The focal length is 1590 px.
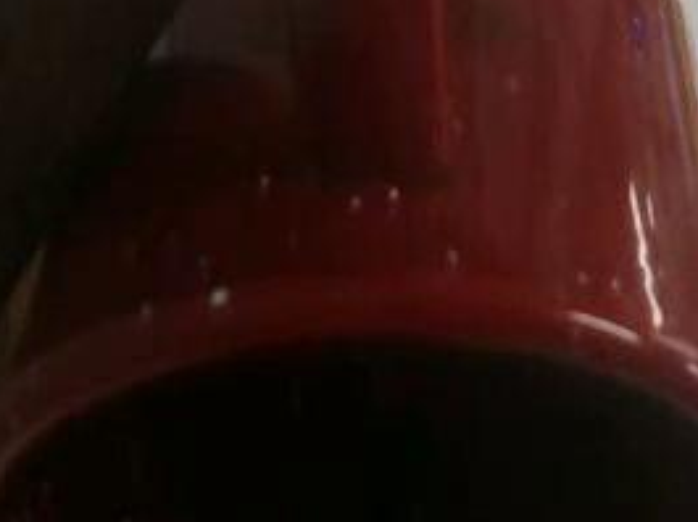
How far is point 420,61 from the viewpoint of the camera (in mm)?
154

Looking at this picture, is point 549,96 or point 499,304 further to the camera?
point 549,96

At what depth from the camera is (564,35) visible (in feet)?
0.573

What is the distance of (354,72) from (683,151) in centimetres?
4.5

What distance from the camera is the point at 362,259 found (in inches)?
5.89

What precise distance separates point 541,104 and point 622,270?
0.88 inches

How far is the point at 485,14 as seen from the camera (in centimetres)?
17.3

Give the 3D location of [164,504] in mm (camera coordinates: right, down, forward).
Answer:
(-22, 29, 198)

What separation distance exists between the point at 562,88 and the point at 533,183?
16 mm

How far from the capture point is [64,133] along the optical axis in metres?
0.174

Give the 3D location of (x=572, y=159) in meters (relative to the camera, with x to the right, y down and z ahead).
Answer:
(0.023, -0.010, 0.162)

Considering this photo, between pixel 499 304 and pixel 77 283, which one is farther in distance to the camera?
pixel 77 283

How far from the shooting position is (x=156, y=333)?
15.1cm

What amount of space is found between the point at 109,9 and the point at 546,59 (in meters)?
0.047

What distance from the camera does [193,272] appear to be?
0.155 m

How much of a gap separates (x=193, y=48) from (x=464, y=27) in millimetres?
31

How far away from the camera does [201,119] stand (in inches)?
6.74

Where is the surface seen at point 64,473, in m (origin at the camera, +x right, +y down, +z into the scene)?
(-0.033, 0.025, 0.194)

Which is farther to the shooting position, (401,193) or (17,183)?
(17,183)

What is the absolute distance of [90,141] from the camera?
0.177 m
